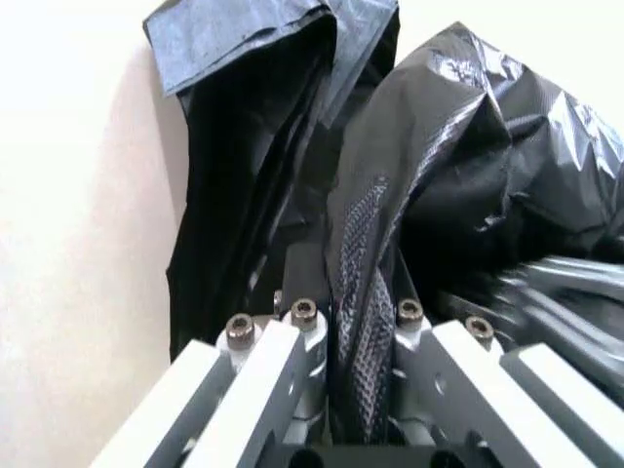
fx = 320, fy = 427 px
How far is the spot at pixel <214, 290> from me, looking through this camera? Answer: 0.313 meters.
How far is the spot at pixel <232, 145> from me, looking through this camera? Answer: 0.272 meters.
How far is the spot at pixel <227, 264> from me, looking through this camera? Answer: 0.303 meters.
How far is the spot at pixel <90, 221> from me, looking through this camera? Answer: 0.316 meters.
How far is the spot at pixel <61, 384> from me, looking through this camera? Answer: 0.345 meters.
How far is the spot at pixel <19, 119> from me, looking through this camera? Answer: 0.271 meters.
